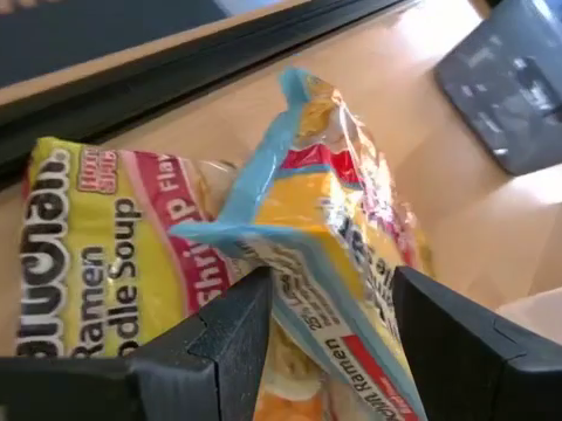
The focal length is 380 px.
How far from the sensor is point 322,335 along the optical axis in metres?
0.12

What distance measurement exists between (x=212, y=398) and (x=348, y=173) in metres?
0.09

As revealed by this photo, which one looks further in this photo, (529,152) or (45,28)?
(529,152)

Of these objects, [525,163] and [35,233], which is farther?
[525,163]

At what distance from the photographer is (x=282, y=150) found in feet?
0.45

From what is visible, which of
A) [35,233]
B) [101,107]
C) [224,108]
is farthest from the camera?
[224,108]

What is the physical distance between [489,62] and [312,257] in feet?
0.87

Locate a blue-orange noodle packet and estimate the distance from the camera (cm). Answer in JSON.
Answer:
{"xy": [322, 222], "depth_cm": 10.0}

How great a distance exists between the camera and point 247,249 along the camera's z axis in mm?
105

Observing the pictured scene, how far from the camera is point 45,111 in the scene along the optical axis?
139 mm

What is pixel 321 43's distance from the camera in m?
0.26

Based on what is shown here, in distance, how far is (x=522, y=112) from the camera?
0.28m

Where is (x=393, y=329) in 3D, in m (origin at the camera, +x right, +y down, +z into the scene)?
(0.037, 0.039, 0.121)

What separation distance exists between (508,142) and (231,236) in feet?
0.95

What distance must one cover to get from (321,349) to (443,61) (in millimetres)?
282

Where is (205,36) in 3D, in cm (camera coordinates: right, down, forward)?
(-3.7, -8.6, 18.9)

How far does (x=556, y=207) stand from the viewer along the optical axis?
0.35 meters

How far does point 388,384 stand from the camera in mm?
126
